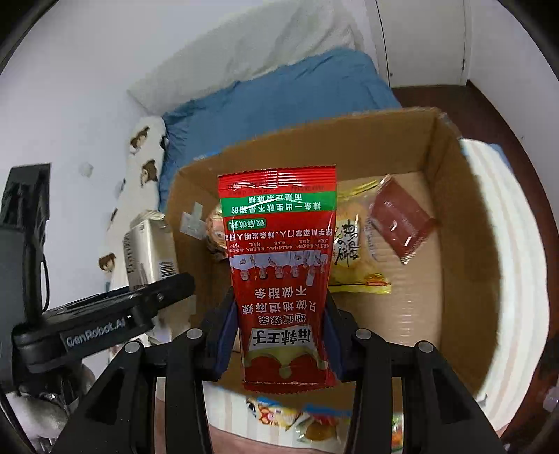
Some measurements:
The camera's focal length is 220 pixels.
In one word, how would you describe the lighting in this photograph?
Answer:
Bright
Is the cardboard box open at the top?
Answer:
Yes, it is open.
How distant is pixel (244, 177) from the yellow bag at (353, 244) (meters)? Roughly is fine.
Answer:
around 0.15 metres
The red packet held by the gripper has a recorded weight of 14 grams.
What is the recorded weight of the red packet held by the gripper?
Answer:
The recorded weight of the red packet is 14 grams.
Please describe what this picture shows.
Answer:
A black gripper holds a shiny red packet with a green band above an open cardboard box containing several packaged items, with patterned and blue fabric around it.
What's the as-the-crow-flies distance from the red spicy-strip packet at (280, 265) to pixel (183, 123) (meters)? Roughly is fine.
Answer:
around 1.49 metres
